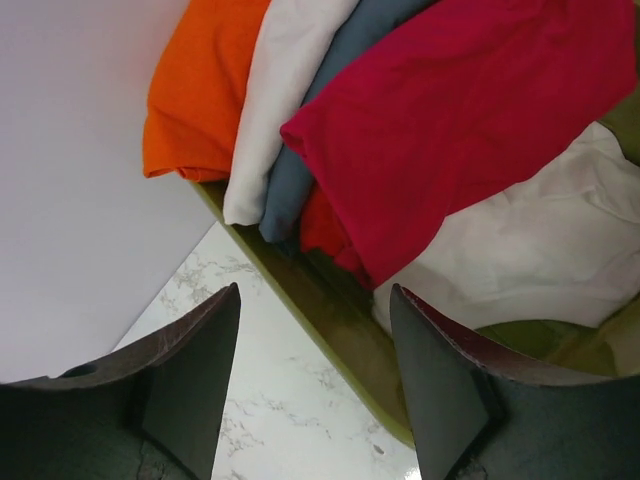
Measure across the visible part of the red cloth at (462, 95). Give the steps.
True size ≈ 14.5 cm
Edges: (410, 21), (523, 180)
Size in the image = √((523 − 410)² + (180 − 21)²) = 195 px
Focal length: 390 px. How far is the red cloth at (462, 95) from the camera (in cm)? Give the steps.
Distance = focal length × true size ÷ size in the image = 390 × 14.5 ÷ 195 = 29.0 cm
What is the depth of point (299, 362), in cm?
44.0
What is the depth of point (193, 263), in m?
0.542
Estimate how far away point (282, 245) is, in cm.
31.4
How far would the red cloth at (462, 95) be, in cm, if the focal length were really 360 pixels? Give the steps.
Distance = focal length × true size ÷ size in the image = 360 × 14.5 ÷ 195 = 26.8 cm
